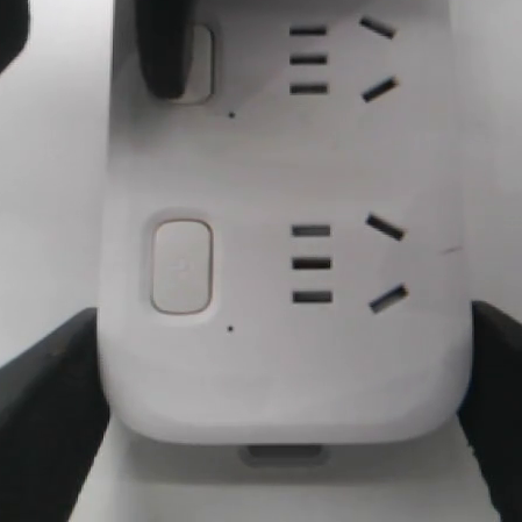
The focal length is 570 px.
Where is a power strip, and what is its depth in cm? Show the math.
Location: (281, 184)
Edge pixels: (105, 204), (462, 204)
Span in the image = 462 - 105 = 357 px
Real span ≈ 7.0 cm
Distance = focal length × real span / span in the image = 570 × 7.0 / 357 = 11.2 cm
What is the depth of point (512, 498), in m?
0.099
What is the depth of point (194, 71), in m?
0.120
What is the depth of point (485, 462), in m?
0.110
